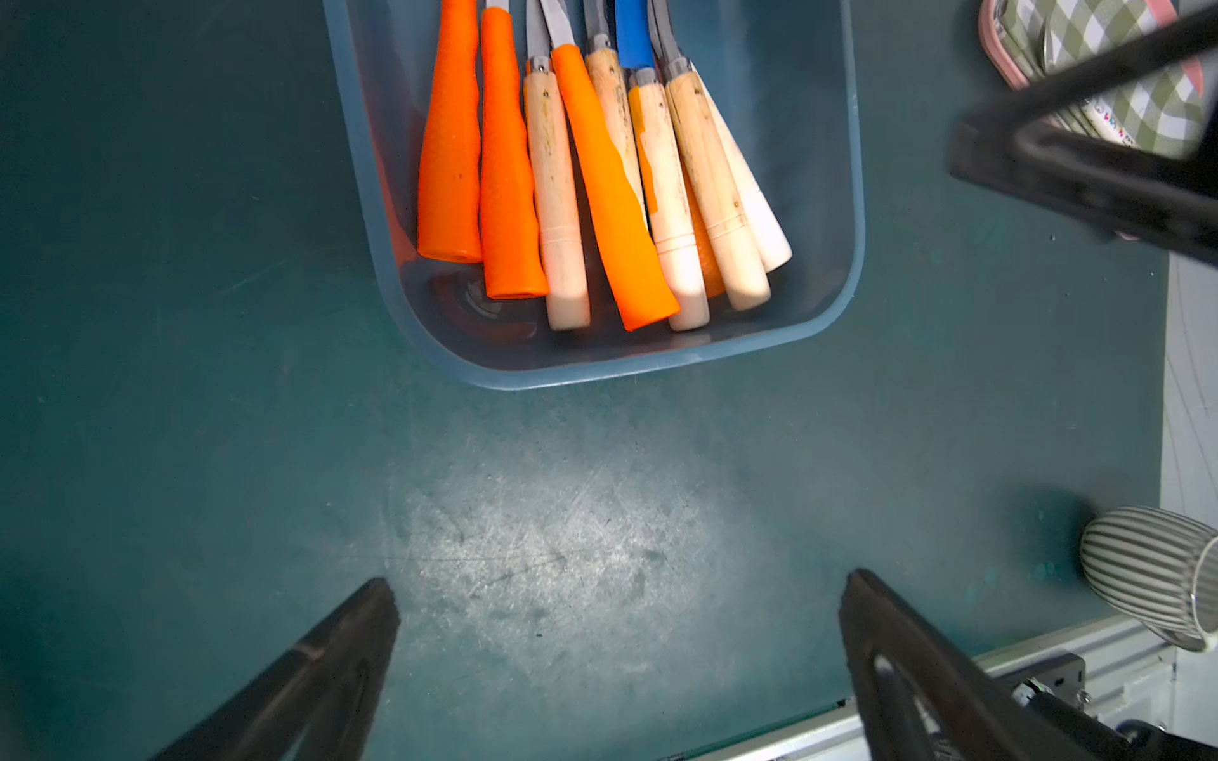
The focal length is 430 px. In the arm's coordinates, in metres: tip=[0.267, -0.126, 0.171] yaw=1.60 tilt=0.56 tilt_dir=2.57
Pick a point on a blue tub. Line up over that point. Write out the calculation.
Blue tub: at (857, 197)
Spot straight below the gripper: (511, 460)
Error right in the image ≈ 0.178 m
Error up in the image ≈ 0.139 m
Image right, in the arm's axes = (cos(yaw), sin(yaw)) = (cos(1.60), sin(1.60)) = (-0.029, 1.000)
Image up, in the arm's axes = (-sin(yaw), cos(yaw)) = (-1.000, -0.029)
Move = error right × image right + error up × image up = 0.178 × (-0.029, 1.000) + 0.139 × (-1.000, -0.029) = (-0.144, 0.174) m
New position = tip + move = (0.267, -0.126) + (-0.144, 0.174) = (0.123, 0.048) m
Length of the move = √((-0.144)² + 0.174²) = 0.226 m
Lined up before moving (within 0.02 m)? 0.226 ≥ 0.02, so no
